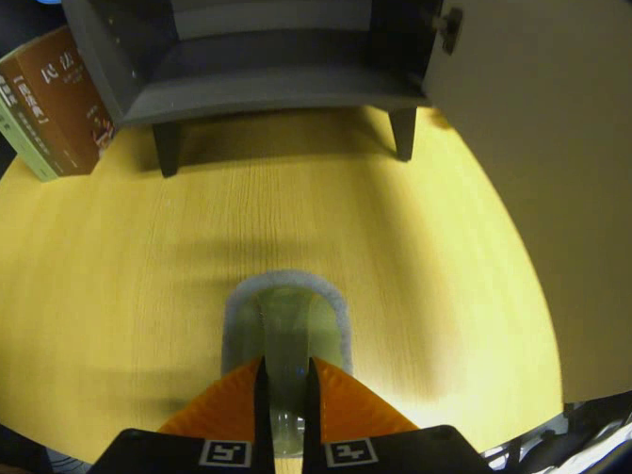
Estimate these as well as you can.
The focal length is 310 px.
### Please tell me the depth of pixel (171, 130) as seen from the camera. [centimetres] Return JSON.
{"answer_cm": 33.8}

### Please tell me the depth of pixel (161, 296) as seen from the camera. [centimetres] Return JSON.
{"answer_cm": 27.0}

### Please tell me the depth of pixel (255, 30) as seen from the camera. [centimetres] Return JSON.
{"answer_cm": 40.6}

